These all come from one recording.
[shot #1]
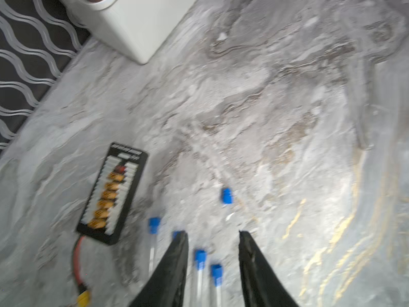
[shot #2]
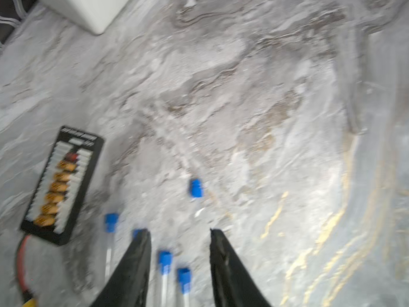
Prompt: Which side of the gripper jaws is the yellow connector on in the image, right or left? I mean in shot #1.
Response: Left.

